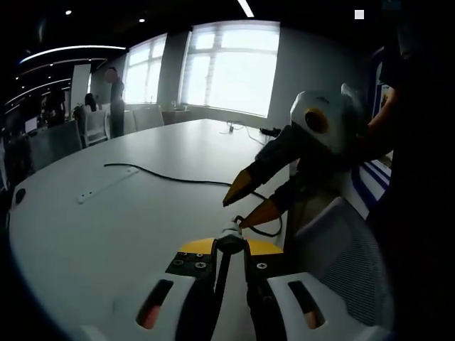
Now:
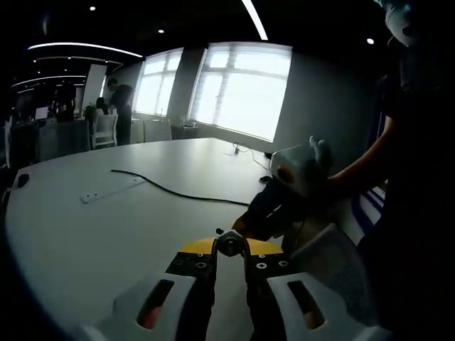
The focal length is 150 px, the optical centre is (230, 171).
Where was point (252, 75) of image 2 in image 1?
[240, 53]
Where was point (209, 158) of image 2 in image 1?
[203, 138]
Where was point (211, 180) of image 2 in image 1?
[207, 160]
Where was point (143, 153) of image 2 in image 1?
[137, 143]
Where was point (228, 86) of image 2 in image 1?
[217, 66]
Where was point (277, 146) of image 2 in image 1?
[272, 121]
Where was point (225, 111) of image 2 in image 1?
[216, 91]
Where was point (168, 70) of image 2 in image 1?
[154, 57]
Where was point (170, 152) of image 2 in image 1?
[164, 137]
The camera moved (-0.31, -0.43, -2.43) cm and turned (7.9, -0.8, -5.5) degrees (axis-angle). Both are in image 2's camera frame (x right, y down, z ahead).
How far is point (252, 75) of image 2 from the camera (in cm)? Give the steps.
Same point in image 1: (240, 53)
Lens distortion: too large to triangulate
Estimated depth: about 223.5 cm
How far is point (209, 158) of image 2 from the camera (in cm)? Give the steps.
Same point in image 1: (203, 138)
Lens distortion: small
With the camera's turn undone = (203, 138) rotated by (-7.9, 0.8, 5.5) degrees = (208, 157)
Disparity in x = 208 - 209 = -1 px, too small to triangulate
Estimated depth: about 113.7 cm
